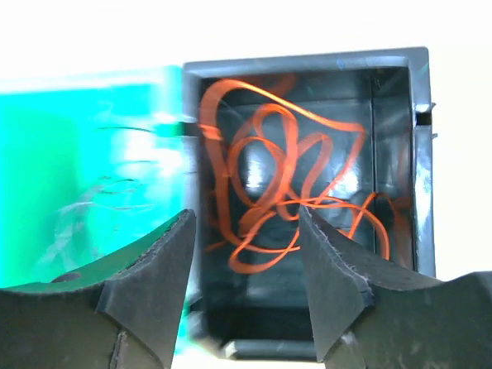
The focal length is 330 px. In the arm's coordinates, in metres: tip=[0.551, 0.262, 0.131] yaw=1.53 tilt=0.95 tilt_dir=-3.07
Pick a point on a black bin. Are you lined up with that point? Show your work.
Black bin: at (250, 315)
Spot straight below the gripper: (268, 207)
Error right in the image ≈ -0.011 m
Error up in the image ≈ -0.071 m
Image right, in the arm's axes = (cos(yaw), sin(yaw)) = (cos(1.53), sin(1.53)) = (0.041, 0.999)
Image up, in the arm's axes = (-sin(yaw), cos(yaw)) = (-0.999, 0.041)
Move = error right · image right + error up · image up = -0.011 · (0.041, 0.999) + (-0.071) · (-0.999, 0.041) = (0.070, -0.014) m
New position = tip + move = (0.551, 0.262) + (0.070, -0.014) = (0.621, 0.248) m
Length of the move = √(0.070² + (-0.014)²) = 0.071 m
Lined up (within 0.02 m)? 0.071 ≥ 0.02, so no
